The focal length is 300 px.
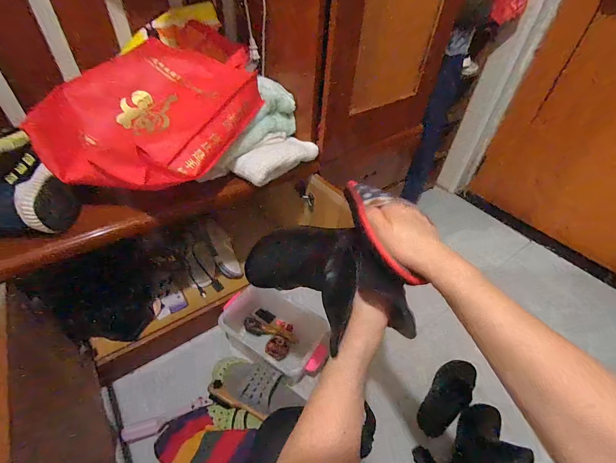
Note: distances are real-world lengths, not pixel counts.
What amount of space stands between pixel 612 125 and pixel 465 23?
2.303 ft

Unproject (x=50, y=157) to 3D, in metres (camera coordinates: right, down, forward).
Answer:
(-0.460, -0.132, 0.541)

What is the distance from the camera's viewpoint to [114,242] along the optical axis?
80.3cm

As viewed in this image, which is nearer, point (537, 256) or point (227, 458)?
point (227, 458)

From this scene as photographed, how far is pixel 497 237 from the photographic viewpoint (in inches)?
57.91

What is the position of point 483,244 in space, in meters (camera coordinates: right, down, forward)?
(0.889, 0.065, 1.530)

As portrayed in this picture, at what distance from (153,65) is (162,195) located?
0.344 meters

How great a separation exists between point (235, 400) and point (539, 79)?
5.334ft

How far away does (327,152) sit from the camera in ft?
2.590

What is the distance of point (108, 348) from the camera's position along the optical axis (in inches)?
31.23

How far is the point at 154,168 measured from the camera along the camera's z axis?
1.749ft

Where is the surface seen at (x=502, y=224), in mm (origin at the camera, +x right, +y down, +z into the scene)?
(938, -36, 1456)

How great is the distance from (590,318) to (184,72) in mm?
1662

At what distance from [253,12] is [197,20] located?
0.171 meters

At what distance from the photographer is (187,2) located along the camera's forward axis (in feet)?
2.451

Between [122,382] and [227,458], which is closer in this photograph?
[227,458]

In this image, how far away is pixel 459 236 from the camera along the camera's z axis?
5.291 feet

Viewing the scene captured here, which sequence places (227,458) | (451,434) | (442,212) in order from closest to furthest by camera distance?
(227,458) < (451,434) < (442,212)

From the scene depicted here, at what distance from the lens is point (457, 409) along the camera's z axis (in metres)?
0.822

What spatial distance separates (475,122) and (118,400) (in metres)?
1.705

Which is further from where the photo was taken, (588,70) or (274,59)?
(588,70)

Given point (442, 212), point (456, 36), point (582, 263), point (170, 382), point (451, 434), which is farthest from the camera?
point (442, 212)

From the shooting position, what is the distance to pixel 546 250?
1342mm
